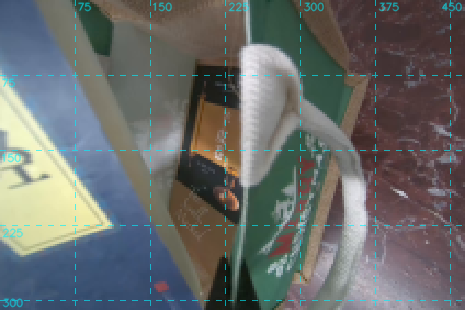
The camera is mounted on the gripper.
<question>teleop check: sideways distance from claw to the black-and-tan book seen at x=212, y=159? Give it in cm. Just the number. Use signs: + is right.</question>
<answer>-2.2</answer>
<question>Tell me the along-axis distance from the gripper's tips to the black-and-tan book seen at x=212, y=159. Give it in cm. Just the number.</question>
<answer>13.7</answer>
